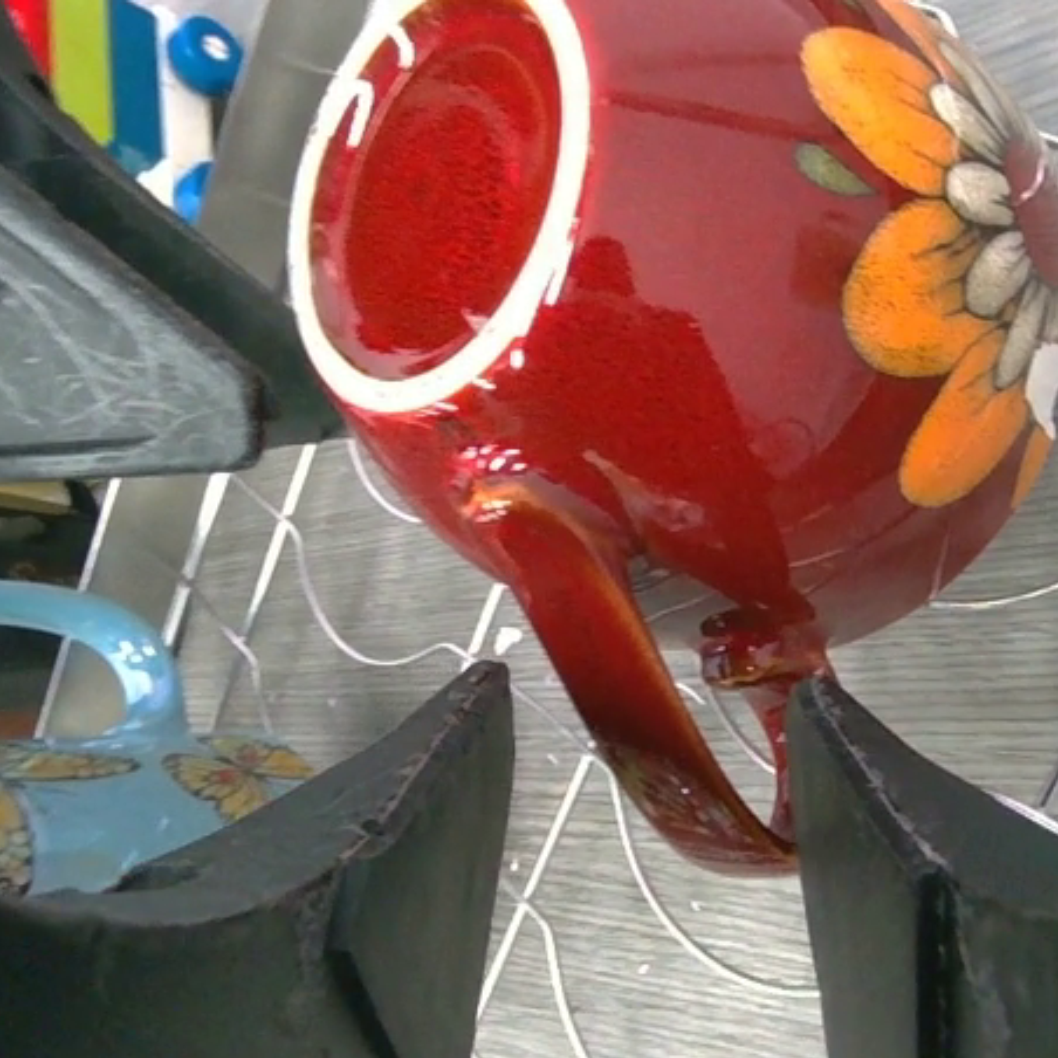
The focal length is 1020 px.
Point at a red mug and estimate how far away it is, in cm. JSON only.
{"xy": [689, 279], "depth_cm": 10.9}
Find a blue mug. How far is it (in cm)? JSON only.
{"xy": [47, 813], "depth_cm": 20.0}
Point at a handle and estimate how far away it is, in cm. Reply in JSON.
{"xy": [558, 562], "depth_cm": 11.9}
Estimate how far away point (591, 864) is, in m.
0.265
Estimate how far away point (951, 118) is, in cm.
12.0
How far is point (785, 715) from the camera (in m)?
0.144
